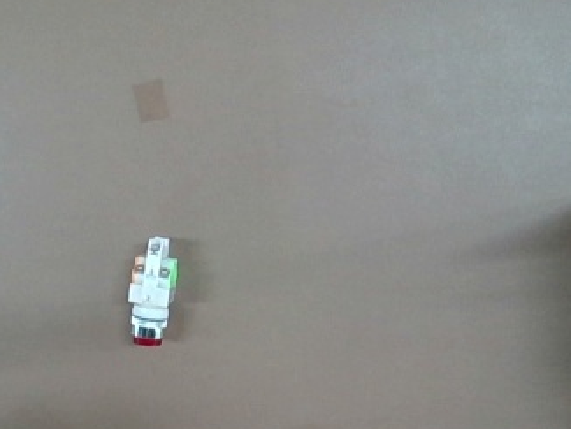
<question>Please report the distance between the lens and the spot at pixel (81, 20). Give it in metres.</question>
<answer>That's 0.524 m.</answer>
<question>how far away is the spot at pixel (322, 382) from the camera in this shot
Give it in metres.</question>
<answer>0.540 m, roughly.</answer>
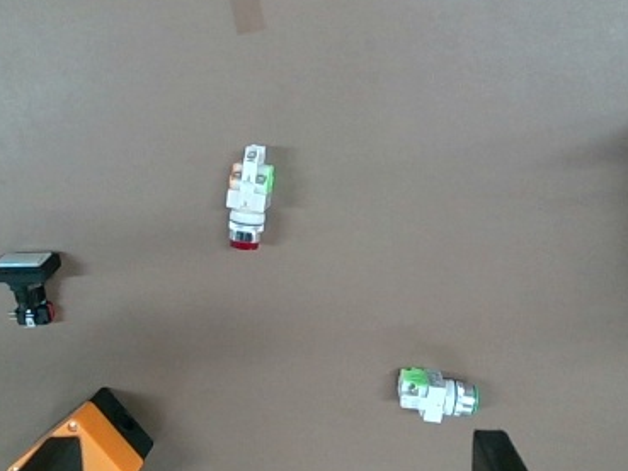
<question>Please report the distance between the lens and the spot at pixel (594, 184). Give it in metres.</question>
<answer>That's 0.524 m.</answer>
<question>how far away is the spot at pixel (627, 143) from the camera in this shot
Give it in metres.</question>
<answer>0.516 m, roughly.</answer>
